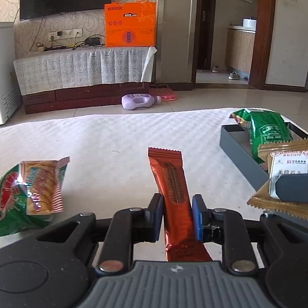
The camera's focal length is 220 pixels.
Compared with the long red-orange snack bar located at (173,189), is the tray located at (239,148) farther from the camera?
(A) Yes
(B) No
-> A
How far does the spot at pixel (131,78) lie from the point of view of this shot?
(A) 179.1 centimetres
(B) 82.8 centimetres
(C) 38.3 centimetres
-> A
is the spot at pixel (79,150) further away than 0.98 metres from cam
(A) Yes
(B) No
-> B
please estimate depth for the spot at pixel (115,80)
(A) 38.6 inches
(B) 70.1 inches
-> B
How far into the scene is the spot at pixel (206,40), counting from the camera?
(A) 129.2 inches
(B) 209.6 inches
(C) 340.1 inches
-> A
